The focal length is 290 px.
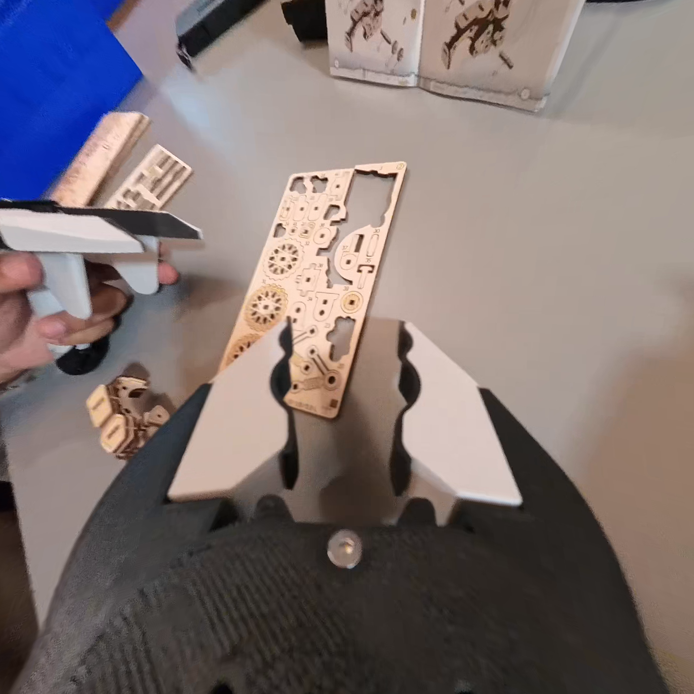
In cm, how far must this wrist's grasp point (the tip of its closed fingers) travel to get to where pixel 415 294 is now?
4.1

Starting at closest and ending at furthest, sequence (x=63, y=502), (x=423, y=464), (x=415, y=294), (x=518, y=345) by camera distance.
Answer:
(x=423, y=464), (x=518, y=345), (x=415, y=294), (x=63, y=502)

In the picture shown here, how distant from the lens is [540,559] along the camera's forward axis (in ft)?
0.17

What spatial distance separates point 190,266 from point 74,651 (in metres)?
0.24

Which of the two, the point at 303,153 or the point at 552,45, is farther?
the point at 303,153

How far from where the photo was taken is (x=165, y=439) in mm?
74

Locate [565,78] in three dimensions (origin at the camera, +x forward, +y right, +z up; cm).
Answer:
(16.6, 12.4, 15.2)

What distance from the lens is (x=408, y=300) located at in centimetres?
15.9

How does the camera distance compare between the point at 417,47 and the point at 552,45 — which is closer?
the point at 552,45

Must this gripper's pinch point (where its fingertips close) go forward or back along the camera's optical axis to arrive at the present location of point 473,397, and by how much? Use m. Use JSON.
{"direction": "back", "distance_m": 0.066}

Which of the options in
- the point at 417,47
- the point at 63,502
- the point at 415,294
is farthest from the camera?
the point at 63,502

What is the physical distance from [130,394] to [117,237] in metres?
0.10

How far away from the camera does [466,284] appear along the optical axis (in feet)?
0.49

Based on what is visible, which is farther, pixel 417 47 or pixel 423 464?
pixel 417 47

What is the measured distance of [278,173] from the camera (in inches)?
9.21

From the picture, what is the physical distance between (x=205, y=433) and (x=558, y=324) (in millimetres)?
146

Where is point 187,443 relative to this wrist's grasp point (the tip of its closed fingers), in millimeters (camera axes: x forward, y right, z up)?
(-80, -40, -38)

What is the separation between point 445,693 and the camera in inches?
1.44

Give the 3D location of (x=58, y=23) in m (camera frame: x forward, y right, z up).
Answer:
(0.329, -0.326, 0.365)

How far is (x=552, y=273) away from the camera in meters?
0.14

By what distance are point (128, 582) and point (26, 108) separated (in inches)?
22.32

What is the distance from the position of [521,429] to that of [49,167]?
0.62 metres

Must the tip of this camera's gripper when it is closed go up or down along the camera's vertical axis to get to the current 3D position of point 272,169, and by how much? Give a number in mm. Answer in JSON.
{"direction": "up", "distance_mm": 132}

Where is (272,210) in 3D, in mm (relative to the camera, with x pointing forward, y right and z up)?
(225, -58, 106)

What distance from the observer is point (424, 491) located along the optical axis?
2.75 inches

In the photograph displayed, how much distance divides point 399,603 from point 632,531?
0.367ft

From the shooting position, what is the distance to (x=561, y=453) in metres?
0.12
